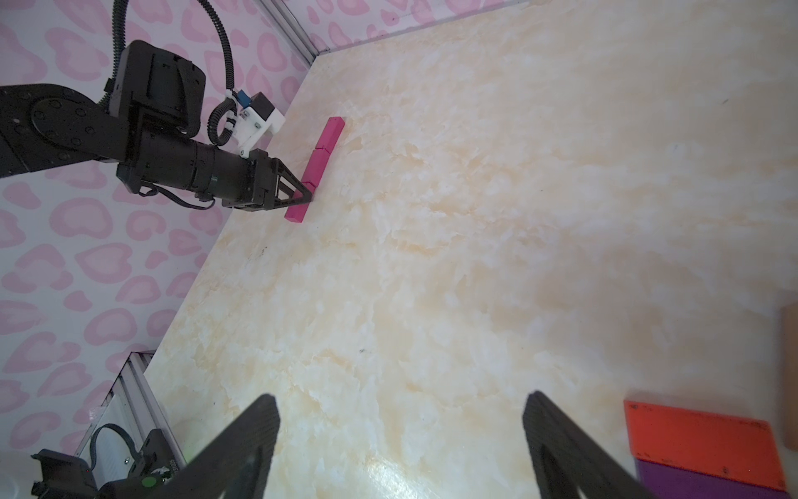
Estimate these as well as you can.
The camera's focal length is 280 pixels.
(1) Would the purple block at x=671, y=482 be on the right or left hand side of a person facing the camera head-on?
(A) left
(B) right
Solution: (A) left
(2) Would a sideways shift to the camera's left take the gripper away from or toward the orange block at x=702, y=442?
(A) toward
(B) away from
Solution: (B) away from
